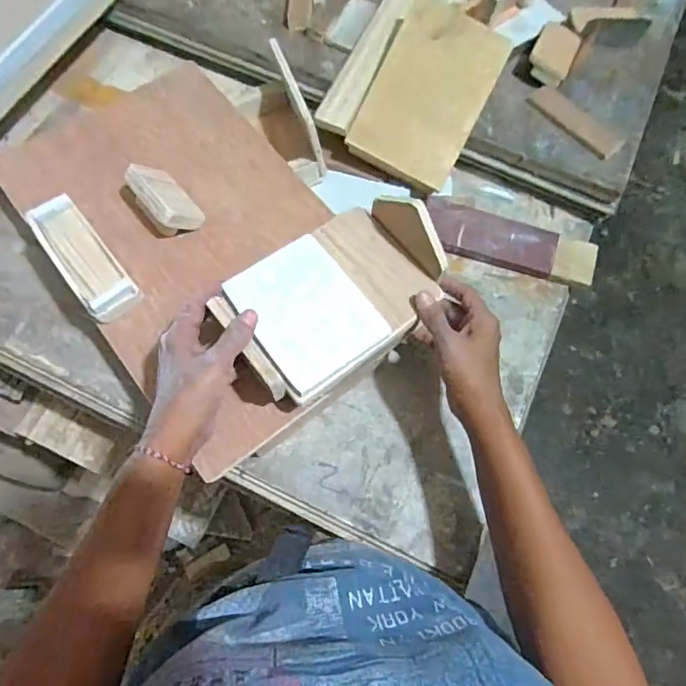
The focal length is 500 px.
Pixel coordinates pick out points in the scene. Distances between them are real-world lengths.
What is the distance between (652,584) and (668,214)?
1.259m

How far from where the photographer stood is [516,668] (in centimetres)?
24.0

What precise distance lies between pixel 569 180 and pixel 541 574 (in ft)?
1.399

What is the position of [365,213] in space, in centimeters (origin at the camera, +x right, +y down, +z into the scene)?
(2.1, -11.9, 46.3)

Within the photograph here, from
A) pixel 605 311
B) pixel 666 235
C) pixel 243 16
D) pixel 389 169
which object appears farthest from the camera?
pixel 666 235

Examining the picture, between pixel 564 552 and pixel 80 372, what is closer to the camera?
pixel 564 552

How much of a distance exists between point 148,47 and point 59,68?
0.431 feet

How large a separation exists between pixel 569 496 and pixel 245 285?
3.901 feet

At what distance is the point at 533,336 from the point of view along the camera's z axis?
54.4 centimetres

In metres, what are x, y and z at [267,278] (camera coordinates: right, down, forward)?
(-0.066, -0.056, 0.436)

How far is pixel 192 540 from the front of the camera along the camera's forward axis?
114.6cm

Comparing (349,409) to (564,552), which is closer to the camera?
(564,552)

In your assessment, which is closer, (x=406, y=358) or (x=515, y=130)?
(x=406, y=358)

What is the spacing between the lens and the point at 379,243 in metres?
0.454

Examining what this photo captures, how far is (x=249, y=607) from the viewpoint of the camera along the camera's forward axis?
0.307m

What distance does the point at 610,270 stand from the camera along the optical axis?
157.9 cm

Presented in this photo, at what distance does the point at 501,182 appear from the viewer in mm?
603

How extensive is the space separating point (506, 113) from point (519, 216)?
122 mm

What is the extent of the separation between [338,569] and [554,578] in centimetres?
14.8

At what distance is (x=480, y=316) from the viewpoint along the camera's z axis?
0.420m

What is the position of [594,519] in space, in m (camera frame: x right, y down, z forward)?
(0.651, 0.459, 1.288)

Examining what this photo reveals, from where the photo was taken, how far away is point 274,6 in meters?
0.654

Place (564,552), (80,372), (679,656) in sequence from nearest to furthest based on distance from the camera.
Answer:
(564,552), (80,372), (679,656)
